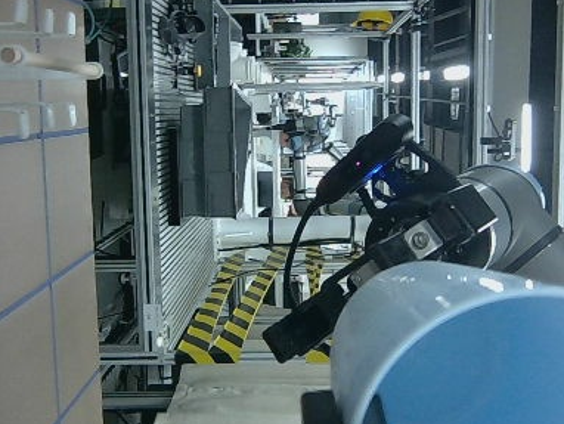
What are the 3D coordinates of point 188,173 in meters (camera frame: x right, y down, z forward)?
(-0.290, -0.119, 2.116)

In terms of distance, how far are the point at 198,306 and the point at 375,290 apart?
246.9 centimetres

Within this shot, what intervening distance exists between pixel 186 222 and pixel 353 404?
224.4cm

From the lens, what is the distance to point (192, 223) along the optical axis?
2.531m

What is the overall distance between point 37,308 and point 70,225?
193 millimetres

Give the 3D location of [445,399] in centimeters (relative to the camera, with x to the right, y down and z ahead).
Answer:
(4.9, 5.7, 20.8)

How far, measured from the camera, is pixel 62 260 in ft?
3.910

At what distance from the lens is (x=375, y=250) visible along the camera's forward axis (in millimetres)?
397

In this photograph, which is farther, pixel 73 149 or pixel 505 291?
pixel 73 149

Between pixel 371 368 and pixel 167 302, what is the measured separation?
6.474 feet

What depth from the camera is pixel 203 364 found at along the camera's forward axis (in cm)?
207.3

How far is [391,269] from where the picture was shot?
21.9cm

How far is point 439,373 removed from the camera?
20.9 cm

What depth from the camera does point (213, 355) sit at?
6.813ft

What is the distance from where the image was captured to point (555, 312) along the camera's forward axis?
181 millimetres

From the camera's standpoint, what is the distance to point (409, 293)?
177mm

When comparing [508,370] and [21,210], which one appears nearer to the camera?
[508,370]

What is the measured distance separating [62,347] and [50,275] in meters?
0.138

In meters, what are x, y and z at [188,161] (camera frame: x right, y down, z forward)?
(-0.289, -0.155, 2.111)

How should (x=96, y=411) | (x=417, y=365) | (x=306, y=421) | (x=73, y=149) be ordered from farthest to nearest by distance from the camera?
(x=96, y=411)
(x=73, y=149)
(x=417, y=365)
(x=306, y=421)

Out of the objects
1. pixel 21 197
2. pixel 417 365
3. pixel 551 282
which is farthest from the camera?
pixel 21 197

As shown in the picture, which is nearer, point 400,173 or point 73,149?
point 400,173

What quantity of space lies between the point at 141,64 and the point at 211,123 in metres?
0.314
